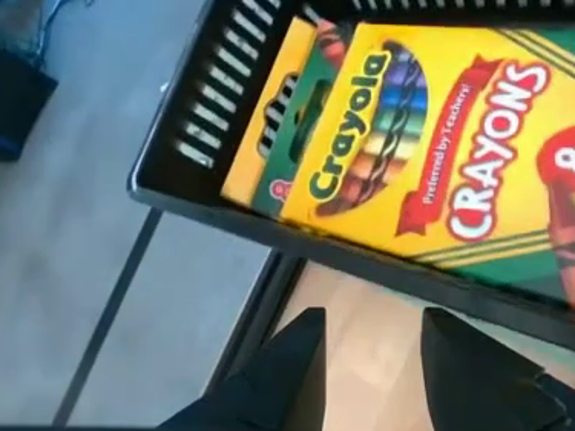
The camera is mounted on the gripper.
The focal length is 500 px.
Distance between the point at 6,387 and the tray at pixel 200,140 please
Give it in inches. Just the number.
84.5
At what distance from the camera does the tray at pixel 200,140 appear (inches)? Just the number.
6.6
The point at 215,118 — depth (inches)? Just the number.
6.8
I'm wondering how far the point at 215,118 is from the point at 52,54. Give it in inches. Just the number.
108.8
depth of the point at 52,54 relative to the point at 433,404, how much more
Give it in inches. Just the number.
97.9
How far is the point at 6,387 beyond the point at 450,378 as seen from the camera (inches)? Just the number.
72.5
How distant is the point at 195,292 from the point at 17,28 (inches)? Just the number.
85.8
